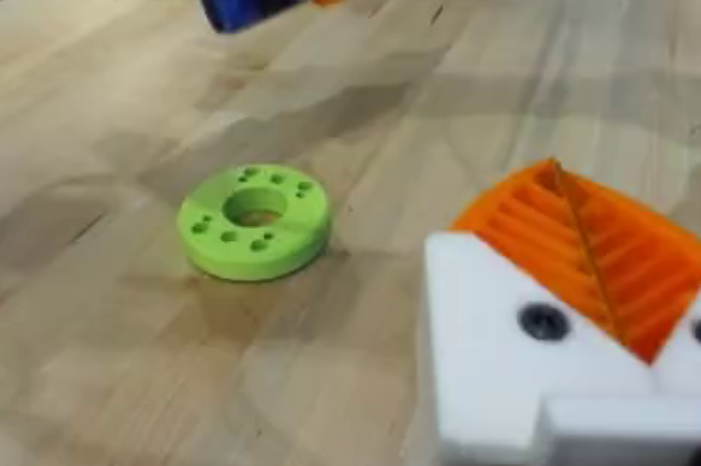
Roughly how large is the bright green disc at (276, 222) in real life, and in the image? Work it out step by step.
Physical span ≈ 8.7 cm
Endpoints: (177, 222), (330, 222)
Span in the image = 330 - 177 = 153 px
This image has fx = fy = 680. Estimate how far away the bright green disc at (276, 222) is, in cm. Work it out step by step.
Distance from the camera = focal length × physical span / span in the image = 680 × 8.7 / 153 = 38.7 cm
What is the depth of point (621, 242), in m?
0.142
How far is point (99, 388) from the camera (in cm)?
32.3
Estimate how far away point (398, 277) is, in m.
0.387
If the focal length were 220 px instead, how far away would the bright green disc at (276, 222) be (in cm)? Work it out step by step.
Distance from the camera = focal length × physical span / span in the image = 220 × 8.7 / 153 = 12.5 cm
